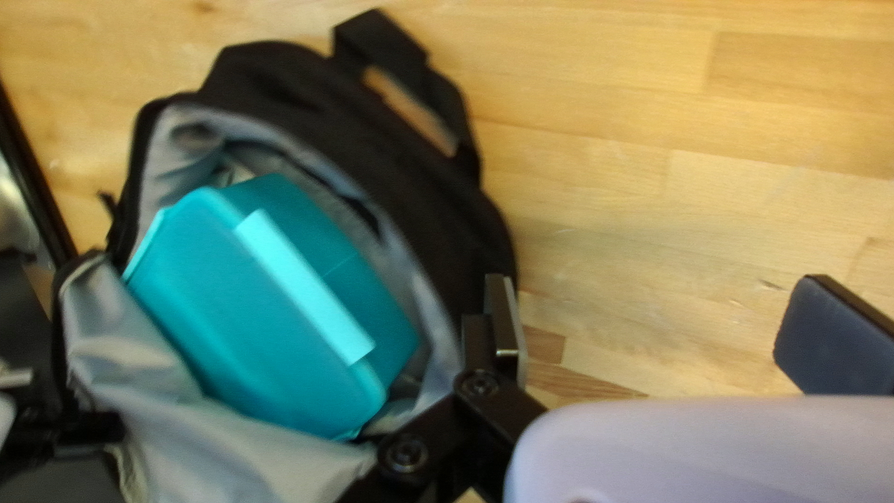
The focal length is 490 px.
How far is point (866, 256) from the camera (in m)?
0.242
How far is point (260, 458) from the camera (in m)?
0.287
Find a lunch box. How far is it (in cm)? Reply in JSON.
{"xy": [247, 307], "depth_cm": 31.3}
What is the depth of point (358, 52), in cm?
29.3
